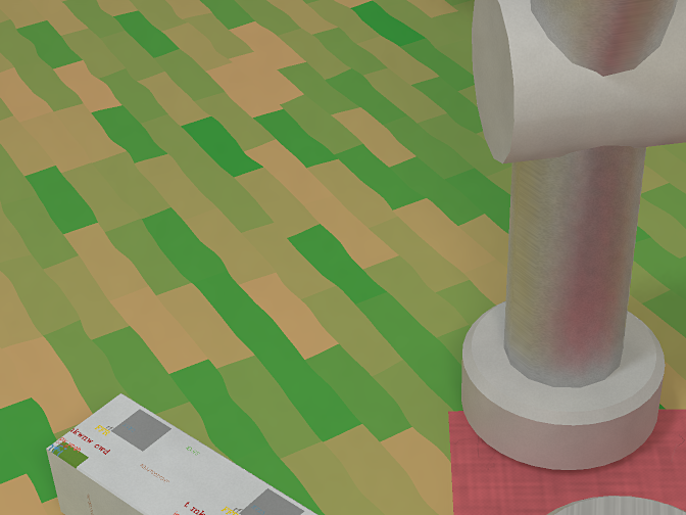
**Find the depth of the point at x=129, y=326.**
The camera is 689 millimeters from the point at x=129, y=326.

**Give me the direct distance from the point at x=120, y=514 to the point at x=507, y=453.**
About 171 millimeters.

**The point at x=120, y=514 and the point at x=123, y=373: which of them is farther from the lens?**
It's the point at x=123, y=373.

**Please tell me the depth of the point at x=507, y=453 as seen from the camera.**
600 millimeters, roughly.

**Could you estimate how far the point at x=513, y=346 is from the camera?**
595 millimeters or so.

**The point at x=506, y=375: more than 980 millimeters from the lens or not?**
No.

